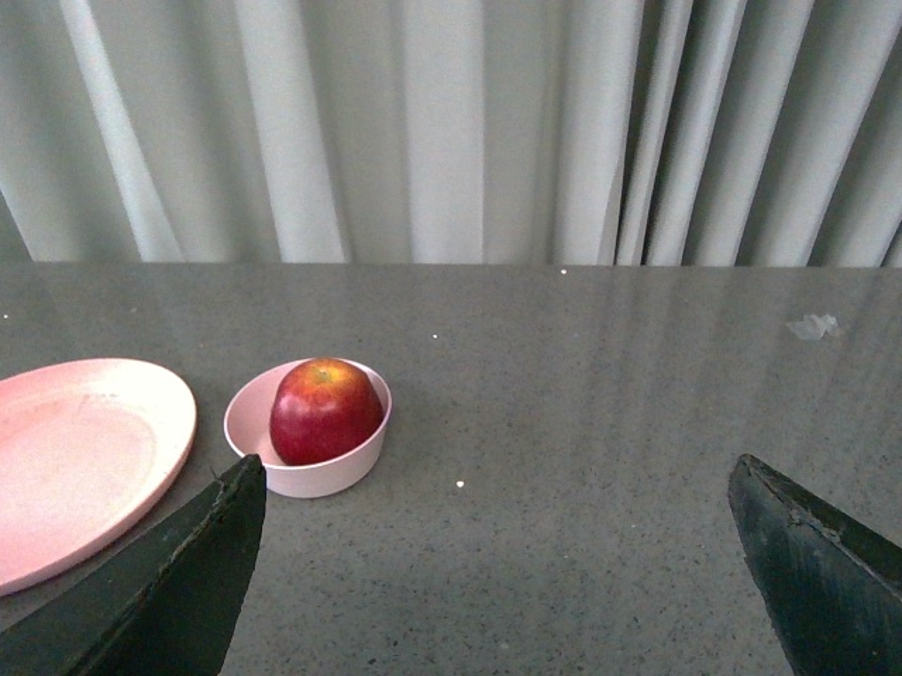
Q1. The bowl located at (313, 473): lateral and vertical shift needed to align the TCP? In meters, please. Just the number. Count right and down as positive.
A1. (-0.099, +0.187)

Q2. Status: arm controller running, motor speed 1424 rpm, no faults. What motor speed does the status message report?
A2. The reported motor speed is 1424 rpm.

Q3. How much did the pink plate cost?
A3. Can't tell from the photo.

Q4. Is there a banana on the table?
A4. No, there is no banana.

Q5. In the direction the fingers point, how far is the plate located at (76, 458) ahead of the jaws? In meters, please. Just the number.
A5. 0.249

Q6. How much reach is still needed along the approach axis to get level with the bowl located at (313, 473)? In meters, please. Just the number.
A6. 0.199

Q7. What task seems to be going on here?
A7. A gripper seems to be moving fruit between a pink bowl and a pink plate.

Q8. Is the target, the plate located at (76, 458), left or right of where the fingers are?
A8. left

